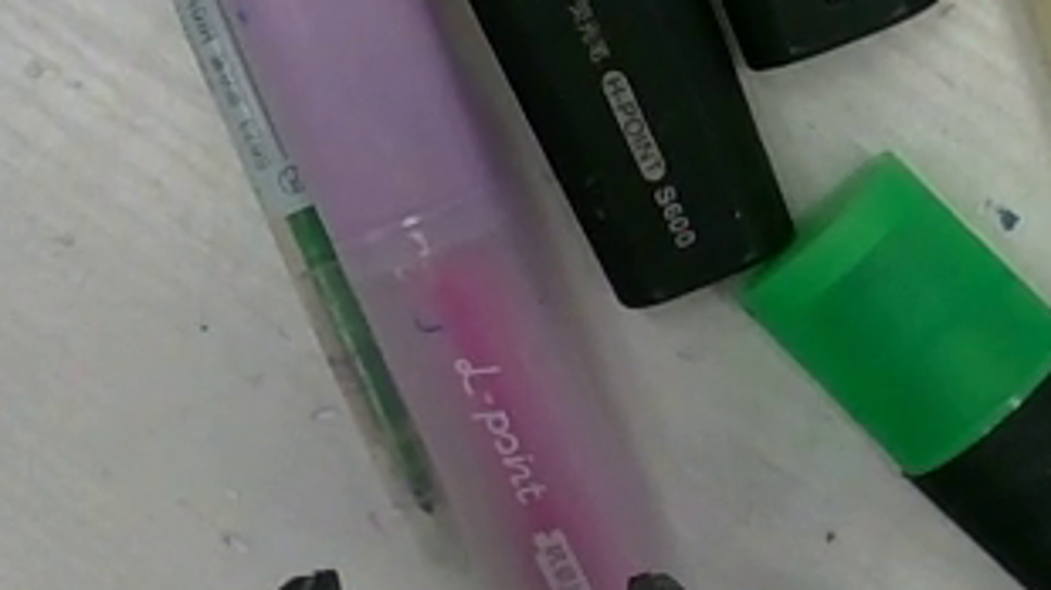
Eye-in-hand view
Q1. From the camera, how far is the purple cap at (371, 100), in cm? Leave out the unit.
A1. 16.1

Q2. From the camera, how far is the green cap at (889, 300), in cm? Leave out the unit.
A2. 15.9

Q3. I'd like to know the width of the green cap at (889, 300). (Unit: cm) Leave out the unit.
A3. 3.3

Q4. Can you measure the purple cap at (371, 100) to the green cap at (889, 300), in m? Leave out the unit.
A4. 0.067

